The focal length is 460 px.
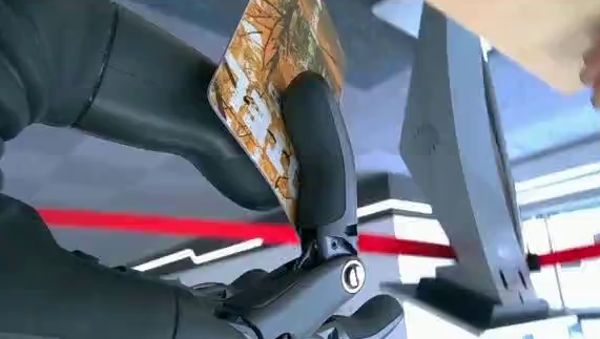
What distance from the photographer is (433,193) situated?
122.6 cm

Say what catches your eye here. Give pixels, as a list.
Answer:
- card (278, 73)

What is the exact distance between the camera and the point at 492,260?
109.8 centimetres

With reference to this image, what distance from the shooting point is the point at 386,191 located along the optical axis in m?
3.269

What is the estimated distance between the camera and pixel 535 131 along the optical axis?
9.066 feet

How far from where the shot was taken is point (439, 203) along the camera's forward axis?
120.6 centimetres

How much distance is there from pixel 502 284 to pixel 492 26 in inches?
34.12

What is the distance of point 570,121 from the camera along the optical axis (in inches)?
103.35

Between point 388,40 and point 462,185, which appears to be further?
point 388,40

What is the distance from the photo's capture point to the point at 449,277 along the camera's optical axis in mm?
1145

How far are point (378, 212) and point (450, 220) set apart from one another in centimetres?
213.7

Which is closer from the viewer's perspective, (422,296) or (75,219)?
(75,219)

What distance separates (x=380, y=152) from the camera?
113.19 inches

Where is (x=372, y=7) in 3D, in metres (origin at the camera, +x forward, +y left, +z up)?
(1.537, -0.245, 0.540)

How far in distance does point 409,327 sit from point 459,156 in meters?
2.086

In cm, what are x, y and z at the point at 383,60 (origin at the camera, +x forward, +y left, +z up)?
(184.8, -33.9, 44.0)

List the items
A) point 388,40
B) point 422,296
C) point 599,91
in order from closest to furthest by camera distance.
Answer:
point 599,91
point 422,296
point 388,40

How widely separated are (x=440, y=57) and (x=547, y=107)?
1.488m
